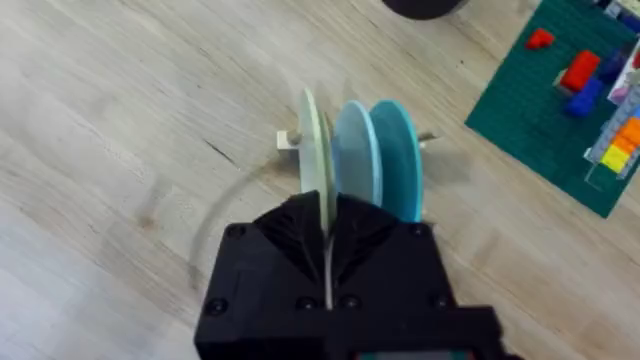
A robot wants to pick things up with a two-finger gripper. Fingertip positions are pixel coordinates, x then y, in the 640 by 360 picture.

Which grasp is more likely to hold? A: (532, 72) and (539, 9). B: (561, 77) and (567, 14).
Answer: A

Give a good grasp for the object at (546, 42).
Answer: [[521, 58], [548, 29]]

